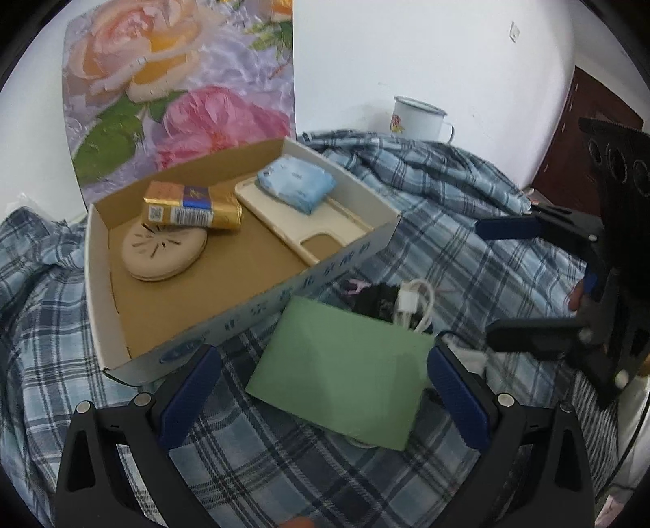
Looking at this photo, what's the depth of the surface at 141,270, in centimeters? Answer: 15
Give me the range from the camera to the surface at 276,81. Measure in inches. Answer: 9
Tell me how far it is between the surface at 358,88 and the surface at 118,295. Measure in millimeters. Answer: 486
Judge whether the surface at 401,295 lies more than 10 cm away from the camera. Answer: yep
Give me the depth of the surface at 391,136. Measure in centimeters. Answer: 36
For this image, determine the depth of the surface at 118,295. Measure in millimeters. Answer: 147
